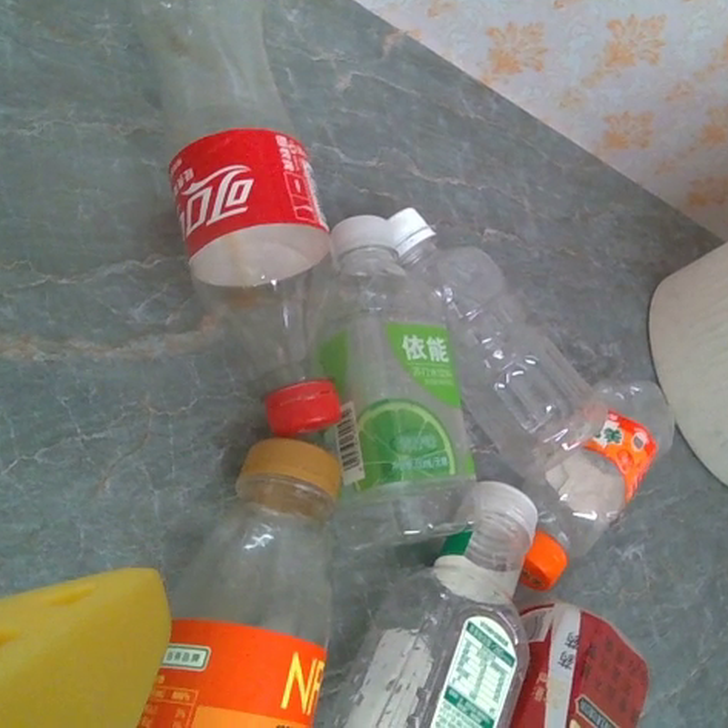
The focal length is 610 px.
Q1. Scanning this photo from bottom to top, which do you reach first, the red cap at 305,405 or the orange-label bottle at 227,674?
A1. The orange-label bottle.

Q2. If this photo were flipped upside down, would the orange-label bottle at 227,674 appear above the red cap at 305,405?
A2. Yes.

Q3. Suppose two copies of the orange-label bottle at 227,674 slid sideways at the same speed in opposite directions. Which way, right or left, is the one that exits the photo first going?
A3. Left.

Q4. Would taping a card over the left half of the image leave the orange-label bottle at 227,674 mostly uncovered?
A4. No.

